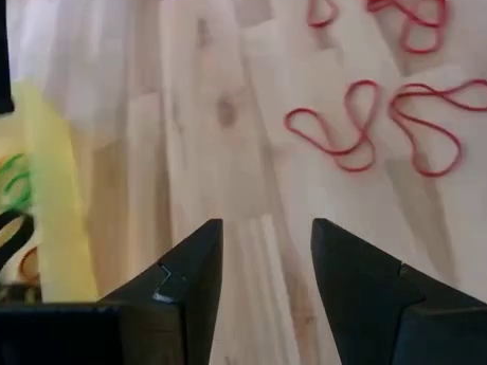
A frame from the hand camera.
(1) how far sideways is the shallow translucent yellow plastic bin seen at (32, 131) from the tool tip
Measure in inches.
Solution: Left by 8.0 inches
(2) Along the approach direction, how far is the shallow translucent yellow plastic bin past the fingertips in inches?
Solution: 8.2 inches
